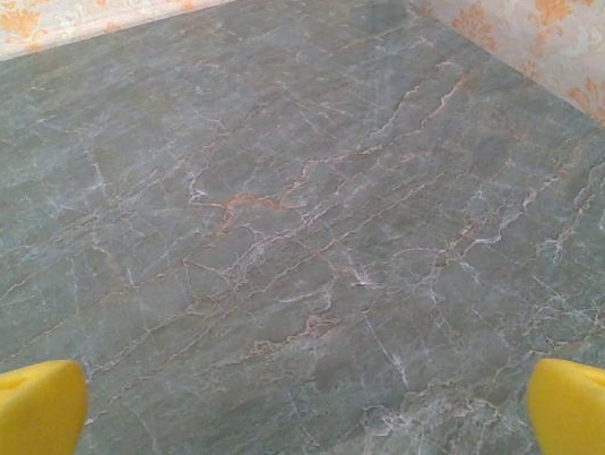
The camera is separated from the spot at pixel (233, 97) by 11.7 inches.
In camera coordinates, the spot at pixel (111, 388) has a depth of 6.7 inches.
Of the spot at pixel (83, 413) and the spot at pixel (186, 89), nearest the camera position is the spot at pixel (83, 413).
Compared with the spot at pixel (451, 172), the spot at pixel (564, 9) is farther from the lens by 2.7 inches.
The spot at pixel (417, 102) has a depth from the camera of 10.8 inches.
